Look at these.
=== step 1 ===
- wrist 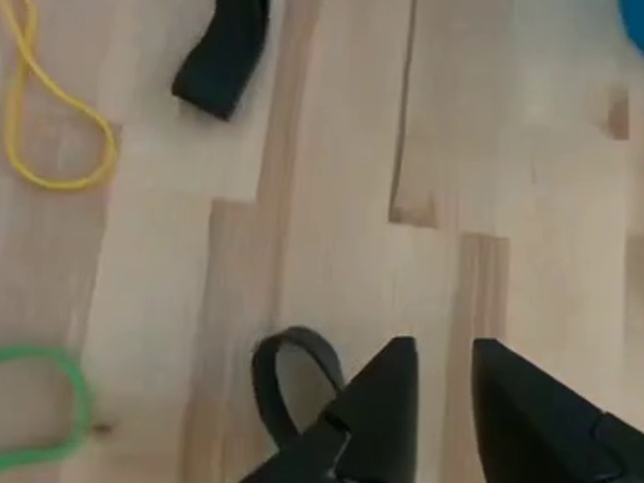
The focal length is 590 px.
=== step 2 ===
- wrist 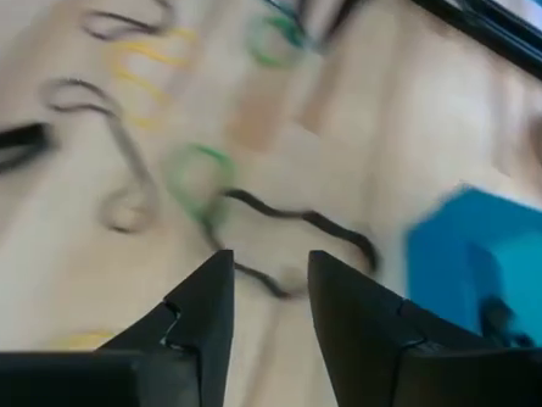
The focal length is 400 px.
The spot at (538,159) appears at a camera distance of 490 millimetres.
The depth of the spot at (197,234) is 282 millimetres.
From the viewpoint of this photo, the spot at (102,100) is 293 millimetres away.
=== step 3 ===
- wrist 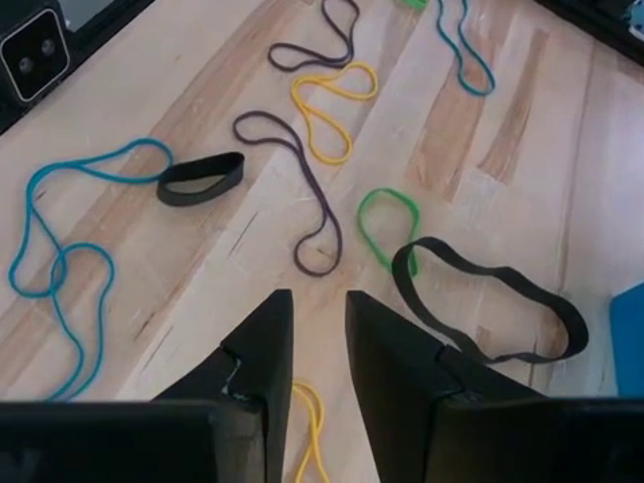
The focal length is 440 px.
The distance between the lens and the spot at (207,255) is 256 millimetres.
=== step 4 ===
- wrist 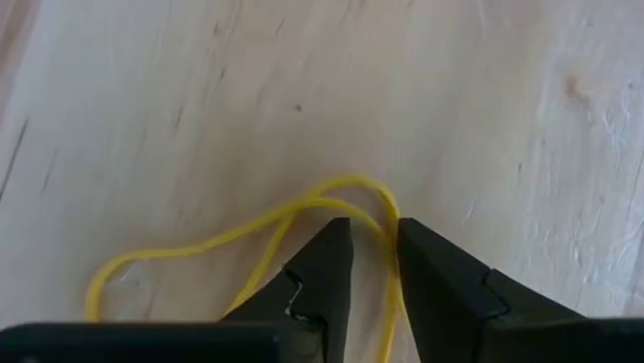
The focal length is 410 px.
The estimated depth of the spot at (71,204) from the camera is 99 millimetres.
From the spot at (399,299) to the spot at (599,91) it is 82 millimetres.
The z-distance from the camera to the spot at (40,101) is 98 millimetres.
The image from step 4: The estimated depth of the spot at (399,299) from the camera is 108 millimetres.
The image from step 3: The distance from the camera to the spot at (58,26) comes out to 237 millimetres.
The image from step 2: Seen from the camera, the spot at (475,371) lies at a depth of 48 millimetres.
